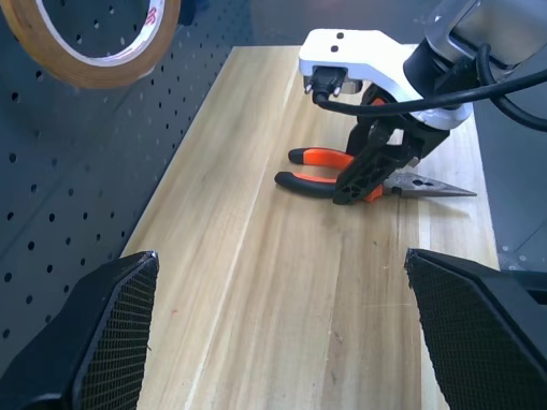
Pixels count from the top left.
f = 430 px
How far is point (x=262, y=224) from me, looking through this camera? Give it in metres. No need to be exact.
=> 0.36 m
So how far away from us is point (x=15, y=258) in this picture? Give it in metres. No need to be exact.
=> 0.24 m
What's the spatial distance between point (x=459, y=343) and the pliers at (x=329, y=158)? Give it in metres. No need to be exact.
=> 0.32 m
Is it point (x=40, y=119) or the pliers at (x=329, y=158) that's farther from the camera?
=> the pliers at (x=329, y=158)
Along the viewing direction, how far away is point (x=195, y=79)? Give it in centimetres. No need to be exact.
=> 48 cm
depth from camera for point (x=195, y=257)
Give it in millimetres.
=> 340 mm
